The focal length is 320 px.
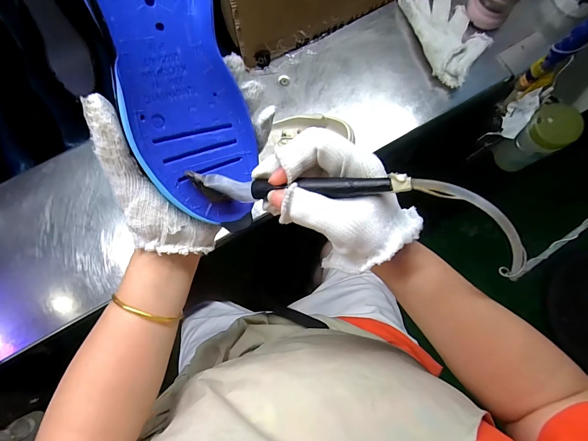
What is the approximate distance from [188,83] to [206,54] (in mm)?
24

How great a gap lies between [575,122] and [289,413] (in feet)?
2.26

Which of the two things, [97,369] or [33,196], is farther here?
[33,196]

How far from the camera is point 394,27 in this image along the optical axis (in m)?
0.57

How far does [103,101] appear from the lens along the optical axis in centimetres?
21.5

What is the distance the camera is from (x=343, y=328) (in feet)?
1.39

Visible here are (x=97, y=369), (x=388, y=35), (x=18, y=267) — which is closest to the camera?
(x=97, y=369)

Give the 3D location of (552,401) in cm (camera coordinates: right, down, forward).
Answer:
(19.9, 14.0, 24.8)

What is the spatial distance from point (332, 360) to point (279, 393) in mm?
52

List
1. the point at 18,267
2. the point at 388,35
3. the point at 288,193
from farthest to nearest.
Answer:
1. the point at 388,35
2. the point at 18,267
3. the point at 288,193

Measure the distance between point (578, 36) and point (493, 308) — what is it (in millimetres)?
422

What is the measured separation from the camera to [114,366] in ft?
0.81

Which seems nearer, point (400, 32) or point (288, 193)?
point (288, 193)

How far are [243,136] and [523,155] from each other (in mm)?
608

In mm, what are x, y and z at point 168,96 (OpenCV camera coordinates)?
(-90, -89, 236)

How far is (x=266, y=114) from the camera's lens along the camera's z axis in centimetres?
26.9

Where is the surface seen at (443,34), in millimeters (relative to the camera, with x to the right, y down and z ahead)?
(238, -296, 540)

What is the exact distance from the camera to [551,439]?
216mm

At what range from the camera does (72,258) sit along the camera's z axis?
46.7cm

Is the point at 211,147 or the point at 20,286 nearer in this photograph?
the point at 211,147

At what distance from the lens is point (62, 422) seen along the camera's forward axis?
0.24 metres

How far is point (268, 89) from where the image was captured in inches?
21.20

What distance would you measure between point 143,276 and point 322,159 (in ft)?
0.58
